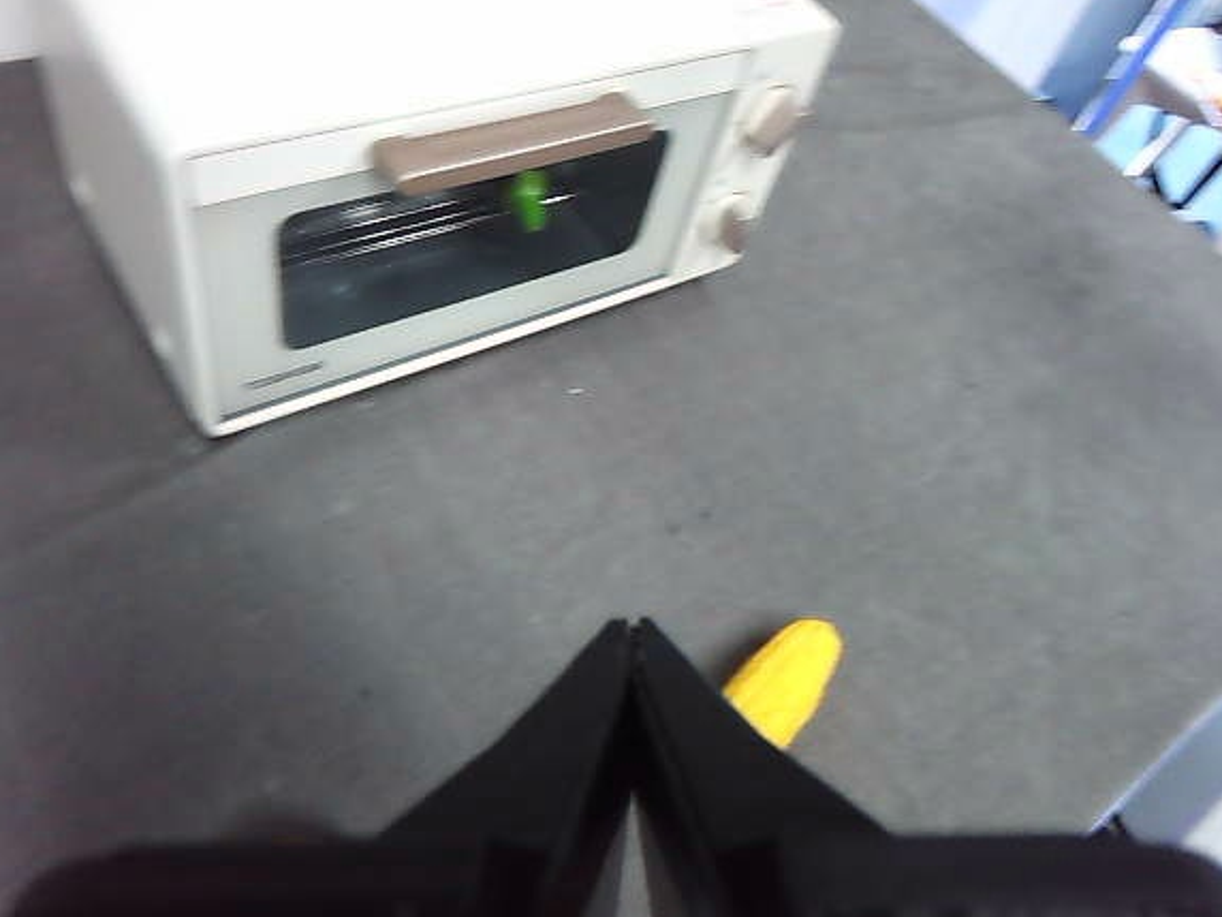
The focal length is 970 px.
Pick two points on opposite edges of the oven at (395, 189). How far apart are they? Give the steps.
True size ≈ 40.8 cm
Endpoints: (71, 189), (770, 189)
Size in pixels = 770 - 71 = 699 px
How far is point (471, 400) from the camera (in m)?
0.590
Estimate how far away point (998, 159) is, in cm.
89.6
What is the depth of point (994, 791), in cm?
51.1
